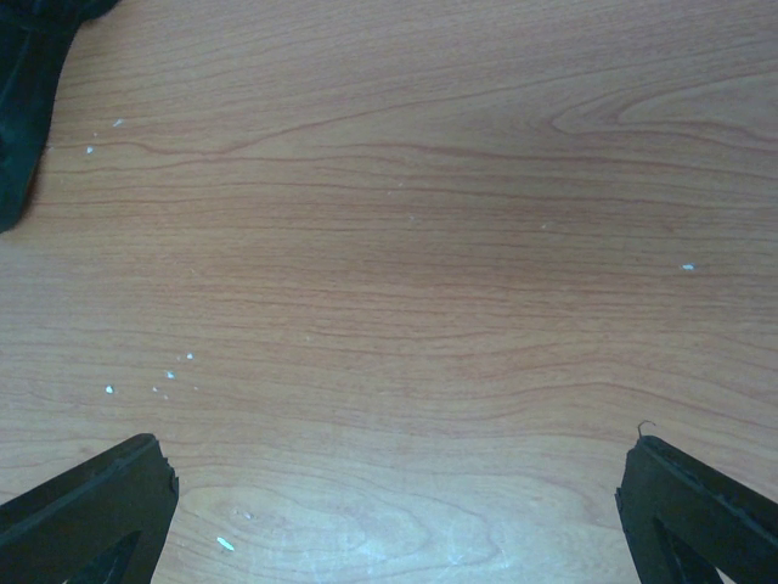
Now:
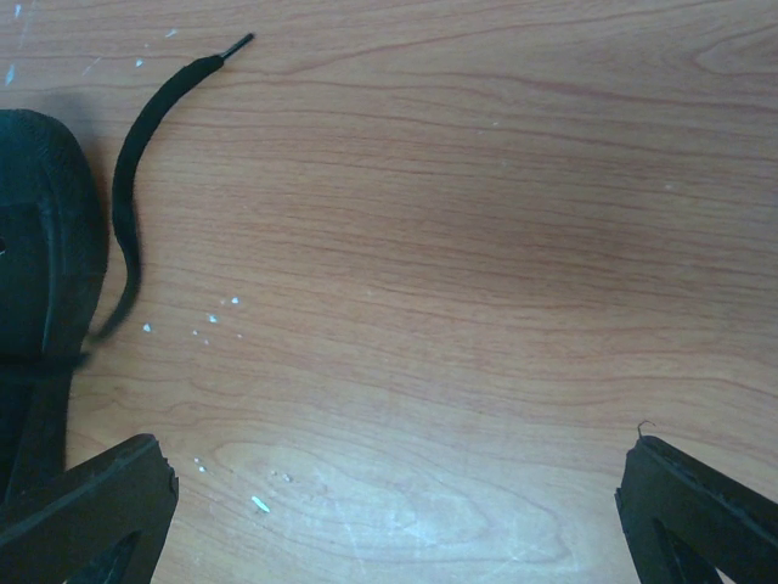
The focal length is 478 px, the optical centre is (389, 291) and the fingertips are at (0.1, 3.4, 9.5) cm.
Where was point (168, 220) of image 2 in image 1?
[124, 289]
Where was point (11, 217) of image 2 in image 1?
out of view
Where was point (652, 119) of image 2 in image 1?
[525, 173]
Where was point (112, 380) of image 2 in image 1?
[78, 442]
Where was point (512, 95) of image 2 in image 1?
[412, 160]
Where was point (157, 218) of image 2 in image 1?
[114, 287]
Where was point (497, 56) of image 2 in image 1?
[398, 128]
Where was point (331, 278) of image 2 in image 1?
[274, 328]
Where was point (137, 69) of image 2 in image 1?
[88, 156]
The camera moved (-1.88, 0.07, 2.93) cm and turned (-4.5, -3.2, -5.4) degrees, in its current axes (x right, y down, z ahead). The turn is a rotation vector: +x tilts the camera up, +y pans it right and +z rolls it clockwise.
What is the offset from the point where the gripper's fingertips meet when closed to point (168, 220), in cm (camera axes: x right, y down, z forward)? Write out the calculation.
Match in image 1: (124, 289)
Lens distortion: small
Corrected for the turn = (124, 289) rotated by (4.5, 3.2, 5.4) degrees = (160, 229)
Shift in y = 229 - 220 = 9 px, too small to triangulate
Estimated depth ≈ 24.2 cm
Right of the camera = (x - centre x) × depth / focal length = (168 - 389) × 24.2 / 478 = -11.2 cm
Down from the camera = (y - centre y) × depth / focal length = (220 - 291) × 24.2 / 478 = -3.6 cm
From the fingertips = (right, down, depth) - fingertips = (-11.2, -3.6, 24.2) - (0.1, 3.4, 9.5) = (-11.3, -7.0, 14.7) cm
Between the fingers? no
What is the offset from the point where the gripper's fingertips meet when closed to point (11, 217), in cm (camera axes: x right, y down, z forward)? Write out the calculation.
Match in image 1: out of view, so can't triangulate
Estimated depth ≈ 23.3 cm
Right of the camera ≈ -18.7 cm
Down from the camera ≈ -3.7 cm
From the fingertips = (right, down, depth) - fingertips = (-18.7, -3.7, 23.3) - (0.1, 3.4, 9.5) = (-18.8, -7.1, 13.8) cm
Between the fingers? no
